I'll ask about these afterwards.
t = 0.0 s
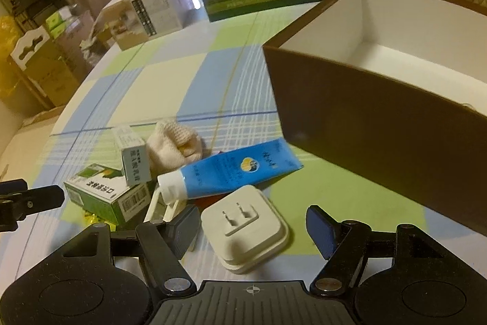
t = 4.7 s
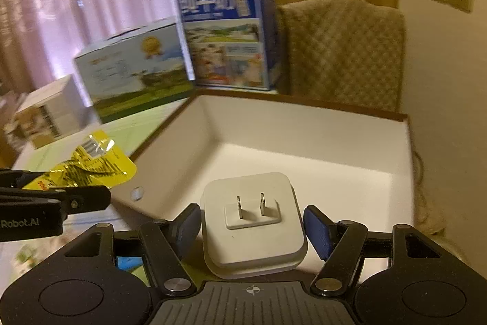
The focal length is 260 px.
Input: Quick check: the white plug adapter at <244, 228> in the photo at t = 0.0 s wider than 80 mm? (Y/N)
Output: N
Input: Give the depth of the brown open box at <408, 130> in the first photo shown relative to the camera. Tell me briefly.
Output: Around 156 mm.
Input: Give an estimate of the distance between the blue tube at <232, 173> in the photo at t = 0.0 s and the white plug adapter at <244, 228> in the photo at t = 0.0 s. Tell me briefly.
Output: Around 62 mm, point to point.
